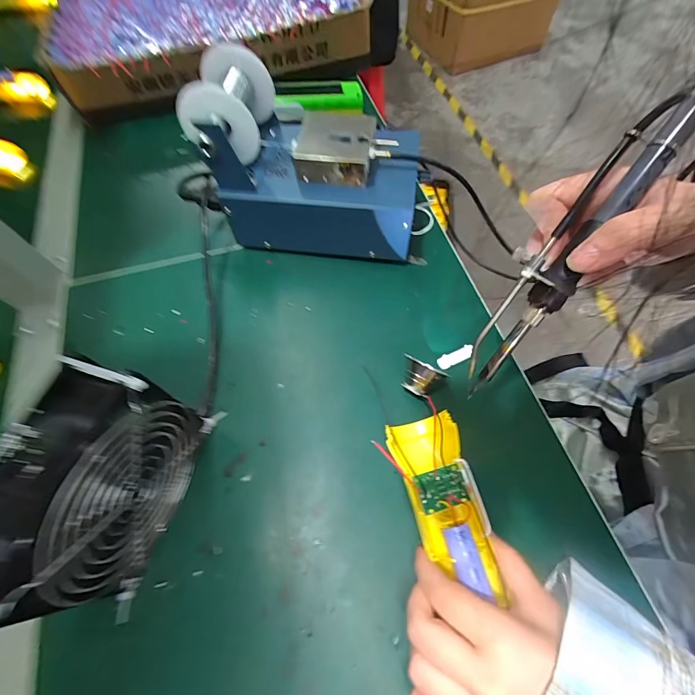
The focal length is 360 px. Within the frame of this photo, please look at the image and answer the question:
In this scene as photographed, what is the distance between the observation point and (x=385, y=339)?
33.3 cm

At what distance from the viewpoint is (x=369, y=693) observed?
22.1cm

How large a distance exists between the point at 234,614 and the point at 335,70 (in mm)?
644

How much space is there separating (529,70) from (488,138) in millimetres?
938

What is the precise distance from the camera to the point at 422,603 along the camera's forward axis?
209 millimetres

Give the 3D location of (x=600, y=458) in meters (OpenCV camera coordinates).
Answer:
(0.278, 0.122, 0.394)

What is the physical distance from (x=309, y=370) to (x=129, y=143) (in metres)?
0.405

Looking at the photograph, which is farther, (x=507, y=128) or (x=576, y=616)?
(x=507, y=128)

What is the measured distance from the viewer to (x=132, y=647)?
235mm

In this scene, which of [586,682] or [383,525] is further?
[383,525]

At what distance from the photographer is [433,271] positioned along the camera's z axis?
1.213ft

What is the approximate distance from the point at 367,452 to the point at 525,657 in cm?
14.9

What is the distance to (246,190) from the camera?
319 millimetres

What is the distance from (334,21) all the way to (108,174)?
36.6cm

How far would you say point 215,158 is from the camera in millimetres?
295

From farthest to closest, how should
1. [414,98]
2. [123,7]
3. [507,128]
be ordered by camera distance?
1. [414,98]
2. [507,128]
3. [123,7]

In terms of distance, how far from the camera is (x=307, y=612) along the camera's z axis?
0.790ft

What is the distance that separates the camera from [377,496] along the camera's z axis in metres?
0.273

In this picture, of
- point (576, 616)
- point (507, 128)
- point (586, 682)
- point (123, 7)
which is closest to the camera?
point (586, 682)

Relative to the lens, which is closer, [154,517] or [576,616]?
[576,616]

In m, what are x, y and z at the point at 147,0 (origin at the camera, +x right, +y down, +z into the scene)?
(-0.283, -0.491, 0.506)

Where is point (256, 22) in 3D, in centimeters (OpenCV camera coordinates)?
(-11.9, -42.6, 47.0)
